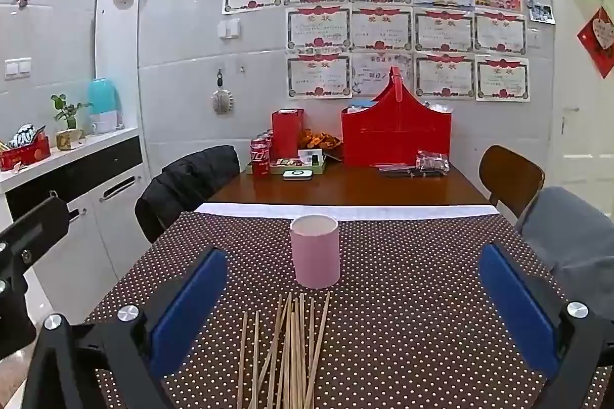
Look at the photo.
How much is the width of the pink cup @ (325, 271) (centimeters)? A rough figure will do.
8 cm or so.

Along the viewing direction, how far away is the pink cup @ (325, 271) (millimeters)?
About 495 mm.

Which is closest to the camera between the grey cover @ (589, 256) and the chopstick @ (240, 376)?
The chopstick is the nearer one.

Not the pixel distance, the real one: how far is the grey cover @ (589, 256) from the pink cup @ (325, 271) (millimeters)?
It's about 535 mm.

